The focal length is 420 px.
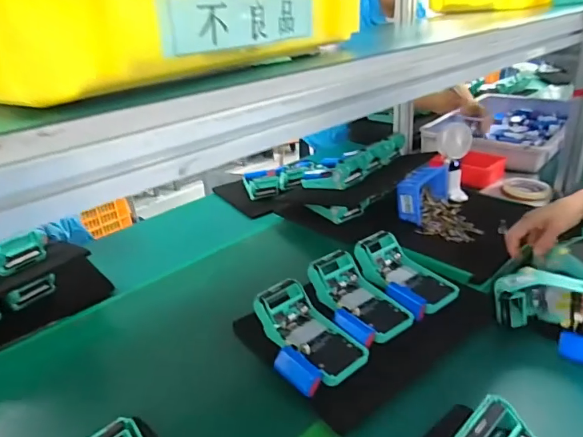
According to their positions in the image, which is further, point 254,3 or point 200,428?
point 200,428

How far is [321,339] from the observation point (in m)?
0.61

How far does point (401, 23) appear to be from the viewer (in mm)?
1136

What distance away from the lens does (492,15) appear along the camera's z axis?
1.15 meters

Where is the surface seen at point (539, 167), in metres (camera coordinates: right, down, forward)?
(0.703, -0.143, 1.195)

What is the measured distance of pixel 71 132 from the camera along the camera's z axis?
10.43 inches

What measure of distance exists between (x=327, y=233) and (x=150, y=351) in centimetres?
52.0

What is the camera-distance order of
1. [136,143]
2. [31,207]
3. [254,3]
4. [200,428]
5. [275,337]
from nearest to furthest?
[31,207] → [136,143] → [254,3] → [275,337] → [200,428]

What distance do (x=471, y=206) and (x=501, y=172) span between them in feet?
0.66

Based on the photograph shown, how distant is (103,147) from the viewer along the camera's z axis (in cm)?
28.0

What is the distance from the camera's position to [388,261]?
75.3cm

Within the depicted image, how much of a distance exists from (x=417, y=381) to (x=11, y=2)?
0.58 m

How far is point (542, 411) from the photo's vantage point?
588mm

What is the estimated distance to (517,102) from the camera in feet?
5.25

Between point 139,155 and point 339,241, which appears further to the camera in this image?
point 339,241

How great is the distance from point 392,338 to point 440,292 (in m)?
0.13

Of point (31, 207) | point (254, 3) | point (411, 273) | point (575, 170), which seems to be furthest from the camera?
point (575, 170)

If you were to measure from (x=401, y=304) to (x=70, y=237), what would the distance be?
0.81m

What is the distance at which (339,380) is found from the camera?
0.54 m

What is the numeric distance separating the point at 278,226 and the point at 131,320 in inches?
14.64

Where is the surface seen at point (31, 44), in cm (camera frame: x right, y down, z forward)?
(-14.9, -10.0, 24.3)

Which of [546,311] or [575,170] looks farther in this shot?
[575,170]

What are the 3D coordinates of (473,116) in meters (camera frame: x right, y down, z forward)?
(0.594, -0.333, 1.379)
